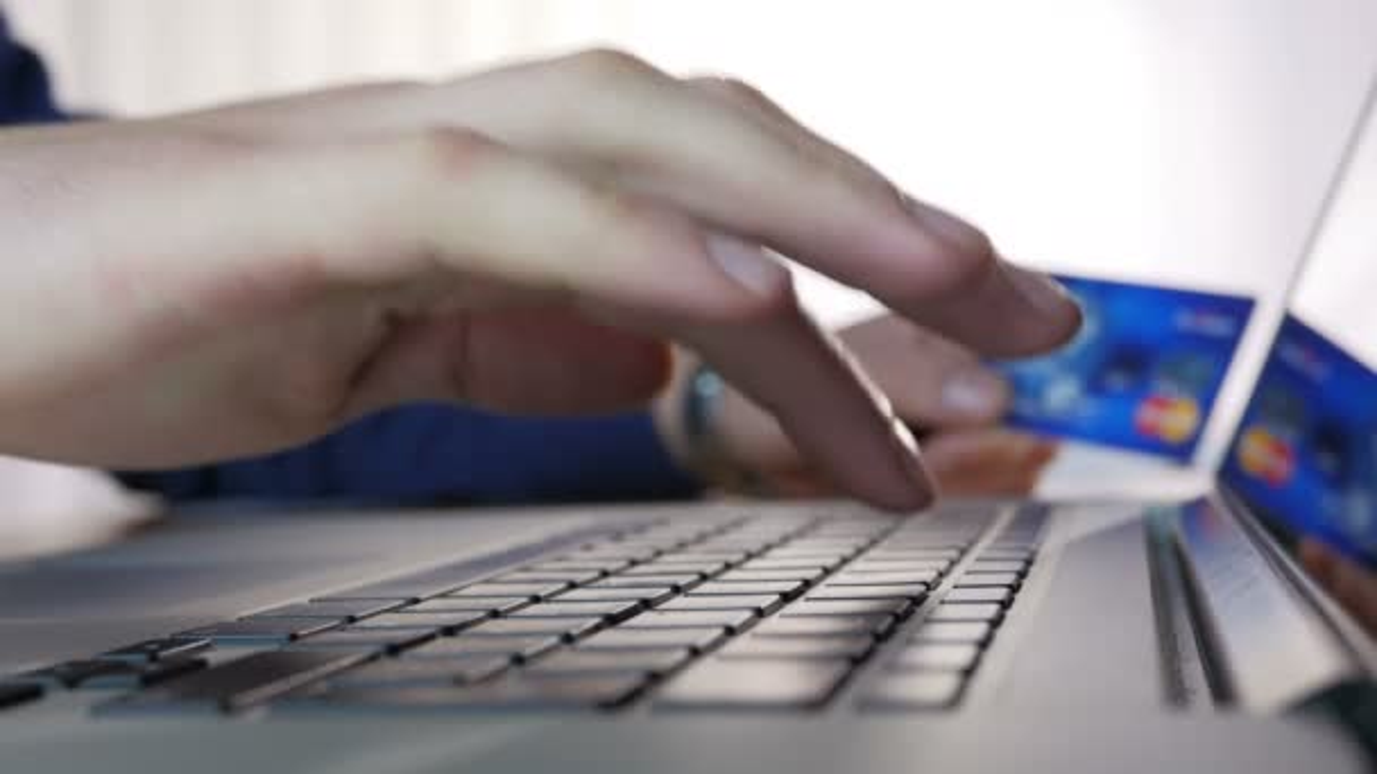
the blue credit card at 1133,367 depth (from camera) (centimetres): 54
